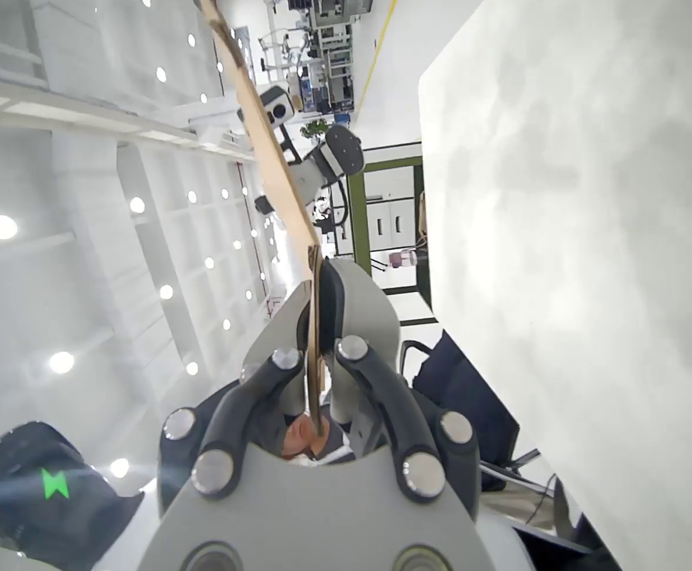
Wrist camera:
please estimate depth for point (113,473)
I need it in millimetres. 3329 millimetres
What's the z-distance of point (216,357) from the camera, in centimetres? 561.6 centimetres
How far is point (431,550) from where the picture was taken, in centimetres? 4.8 centimetres
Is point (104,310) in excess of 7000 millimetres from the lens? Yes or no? No
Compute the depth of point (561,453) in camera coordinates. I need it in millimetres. 341 millimetres
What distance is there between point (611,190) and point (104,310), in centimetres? 511.3 centimetres
